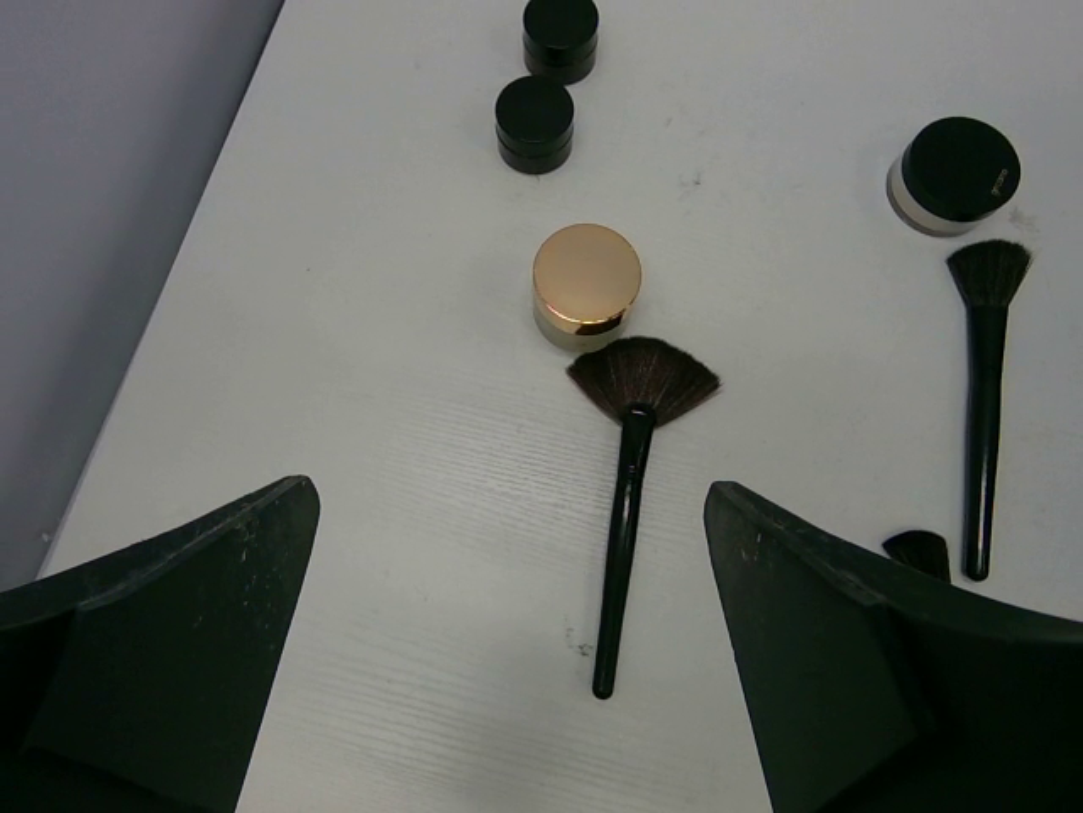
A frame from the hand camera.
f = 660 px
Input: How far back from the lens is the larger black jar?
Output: 36.4 cm
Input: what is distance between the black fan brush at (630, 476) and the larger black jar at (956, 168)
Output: 25.2 cm
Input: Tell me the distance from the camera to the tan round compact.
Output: 32.9 cm
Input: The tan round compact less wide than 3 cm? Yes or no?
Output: no
